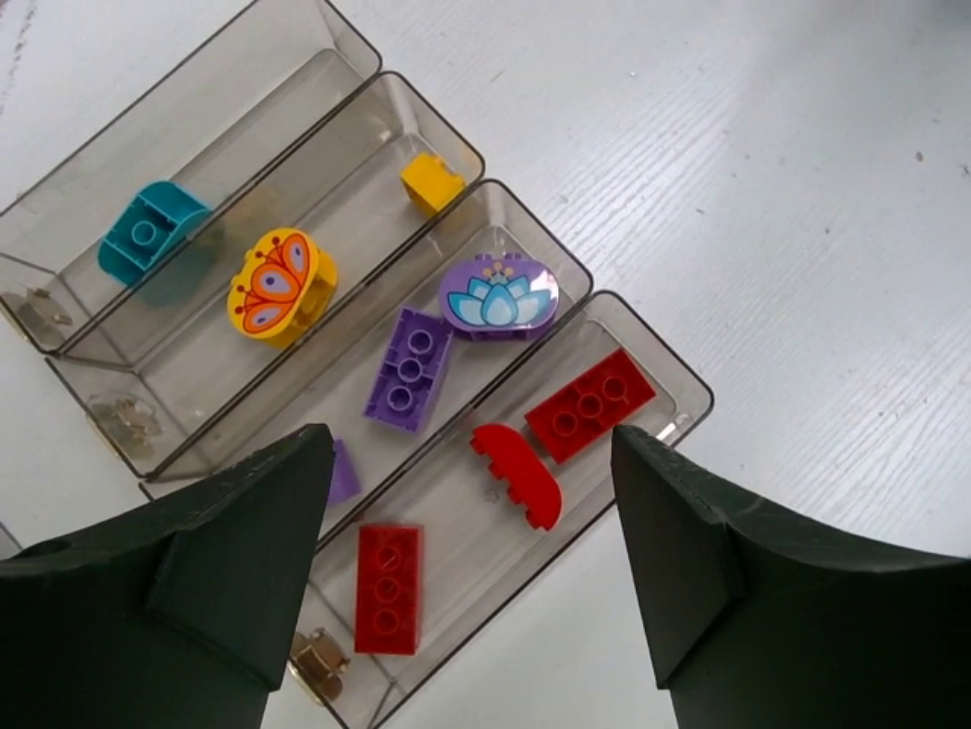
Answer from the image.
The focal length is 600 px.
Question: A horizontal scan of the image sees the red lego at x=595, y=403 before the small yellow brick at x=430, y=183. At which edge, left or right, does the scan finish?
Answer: Left

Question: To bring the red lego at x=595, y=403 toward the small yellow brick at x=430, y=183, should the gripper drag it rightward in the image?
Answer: No

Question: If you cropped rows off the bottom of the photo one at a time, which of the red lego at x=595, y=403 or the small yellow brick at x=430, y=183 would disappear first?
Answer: The red lego

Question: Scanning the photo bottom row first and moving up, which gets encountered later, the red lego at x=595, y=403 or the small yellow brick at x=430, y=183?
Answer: The small yellow brick

